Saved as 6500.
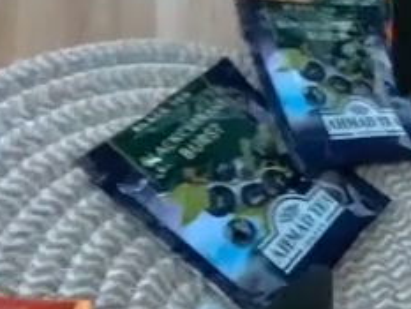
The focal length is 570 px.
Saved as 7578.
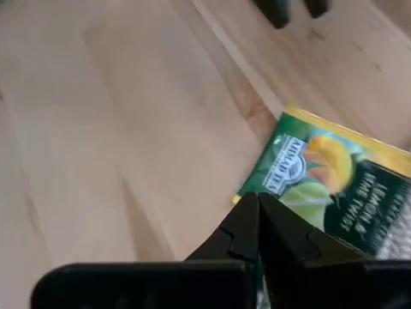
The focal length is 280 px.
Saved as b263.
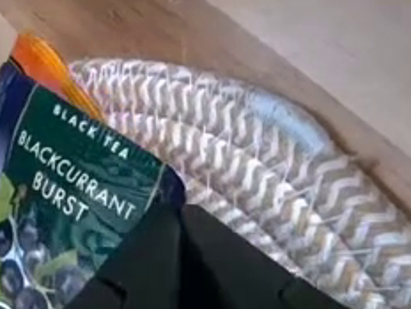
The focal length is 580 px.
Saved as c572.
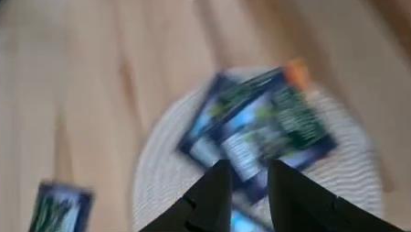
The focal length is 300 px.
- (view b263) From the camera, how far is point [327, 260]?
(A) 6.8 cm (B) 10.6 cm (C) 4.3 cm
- B
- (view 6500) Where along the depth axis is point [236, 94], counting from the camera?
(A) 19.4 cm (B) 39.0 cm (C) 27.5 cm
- A
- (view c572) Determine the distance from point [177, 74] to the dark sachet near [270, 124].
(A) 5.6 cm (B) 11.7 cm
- B
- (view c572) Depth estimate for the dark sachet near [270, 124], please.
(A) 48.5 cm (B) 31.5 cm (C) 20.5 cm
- C
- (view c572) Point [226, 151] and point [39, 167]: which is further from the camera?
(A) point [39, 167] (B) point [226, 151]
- A
